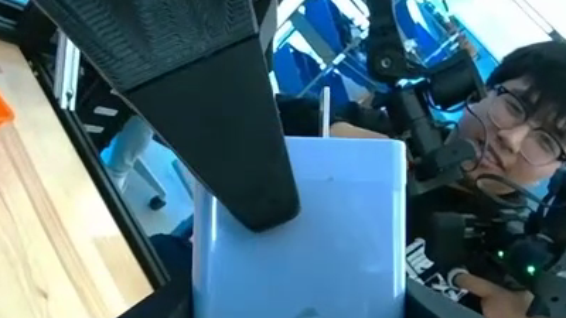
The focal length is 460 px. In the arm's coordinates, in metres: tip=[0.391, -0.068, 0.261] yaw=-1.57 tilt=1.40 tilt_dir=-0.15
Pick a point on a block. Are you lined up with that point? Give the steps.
Block: at (297, 281)
Going straight down, the gripper lands at: (291, 296)
Offset right in the picture: about -0.008 m
Offset up in the picture: about -0.009 m (measured parallel to the ground, though from here the point appears above the landing spot)
Picture right, in the arm's axes = (cos(yaw), sin(yaw)) = (cos(-1.57), sin(-1.57)) = (0.001, -1.000)
Picture up, in the arm's axes = (-sin(yaw), cos(yaw)) = (1.000, 0.001)
Move = offset right * picture right + offset up * picture up = -0.008 * (0.001, -1.000) + (-0.009) * (1.000, 0.001) = (-0.009, 0.008) m
Goal = tip + move = (0.391, -0.068) + (-0.009, 0.008) = (0.382, -0.060) m
Length of the move = sqrt((-0.009)^2 + 0.008^2) = 0.012 m
Lined up (within 0.02 m)? 0.012 < 0.02, so yes
